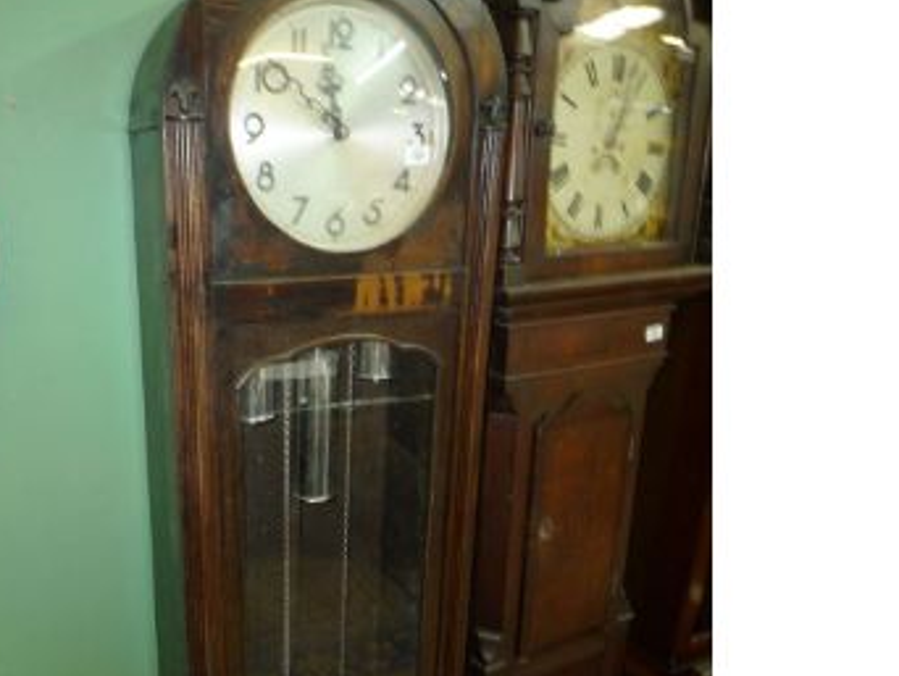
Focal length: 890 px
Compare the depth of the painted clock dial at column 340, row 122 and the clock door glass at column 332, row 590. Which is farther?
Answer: The clock door glass
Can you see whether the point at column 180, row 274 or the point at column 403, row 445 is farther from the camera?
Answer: The point at column 403, row 445
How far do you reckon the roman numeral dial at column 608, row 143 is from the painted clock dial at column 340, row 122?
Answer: 446 mm
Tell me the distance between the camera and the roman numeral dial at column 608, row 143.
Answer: 1247 mm
